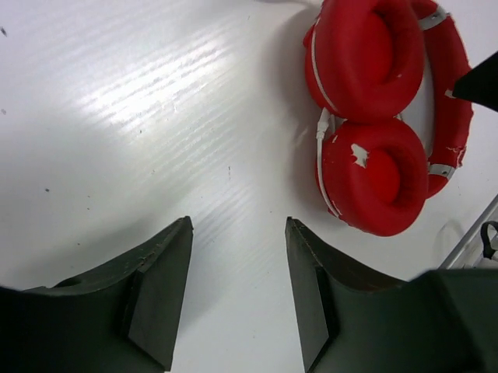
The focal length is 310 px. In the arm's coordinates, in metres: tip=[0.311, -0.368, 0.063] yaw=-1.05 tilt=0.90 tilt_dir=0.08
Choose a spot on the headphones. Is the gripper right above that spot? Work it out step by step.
Headphones: at (377, 178)
Going straight down, the gripper lands at: (200, 209)
Gap right in the image ~ 0.114 m
Gap up in the image ~ 0.019 m
Image right, in the arm's axes = (cos(yaw), sin(yaw)) = (cos(-1.05), sin(-1.05)) = (0.498, -0.867)
Image up, in the arm's axes = (-sin(yaw), cos(yaw)) = (0.867, 0.498)
Move = gap right * image right + gap up * image up = 0.114 * (0.498, -0.867) + 0.019 * (0.867, 0.498) = (0.073, -0.089) m
New position = tip + move = (0.311, -0.368) + (0.073, -0.089) = (0.384, -0.457) m
Length of the move = sqrt(0.073**2 + (-0.089)**2) = 0.115 m
Lined up (within 0.02 m)? 0.115 >= 0.02, so no
